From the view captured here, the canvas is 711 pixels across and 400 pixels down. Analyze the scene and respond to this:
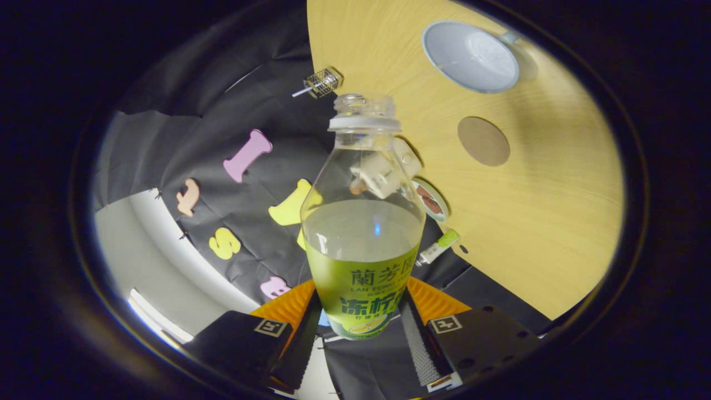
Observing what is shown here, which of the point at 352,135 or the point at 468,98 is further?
the point at 468,98

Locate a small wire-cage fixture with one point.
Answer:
(322, 83)

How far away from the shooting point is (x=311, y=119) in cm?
69.0

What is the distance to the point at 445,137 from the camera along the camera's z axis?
361 mm

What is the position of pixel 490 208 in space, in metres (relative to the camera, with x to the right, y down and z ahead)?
(0.351, 0.014, 0.388)

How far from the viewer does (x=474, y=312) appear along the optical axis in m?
0.062

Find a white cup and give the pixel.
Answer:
(471, 55)

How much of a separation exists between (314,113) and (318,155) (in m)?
0.229

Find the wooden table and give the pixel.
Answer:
(544, 222)

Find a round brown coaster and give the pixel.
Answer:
(483, 141)

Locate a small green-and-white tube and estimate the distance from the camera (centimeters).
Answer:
(439, 246), 60.7 centimeters

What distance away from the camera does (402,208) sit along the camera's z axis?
0.076 meters

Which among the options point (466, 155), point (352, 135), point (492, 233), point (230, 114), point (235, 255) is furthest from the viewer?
point (235, 255)

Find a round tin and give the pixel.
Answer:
(432, 200)

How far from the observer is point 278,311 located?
0.079 metres

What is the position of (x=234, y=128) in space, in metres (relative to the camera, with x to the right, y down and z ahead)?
(-0.639, -0.436, 0.655)

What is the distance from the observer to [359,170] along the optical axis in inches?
2.90

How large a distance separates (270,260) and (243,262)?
19.1cm

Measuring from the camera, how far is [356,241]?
0.070 metres

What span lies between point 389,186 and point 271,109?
0.880 meters

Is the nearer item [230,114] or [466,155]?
[466,155]

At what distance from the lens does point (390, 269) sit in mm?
76

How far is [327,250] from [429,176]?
0.594 metres
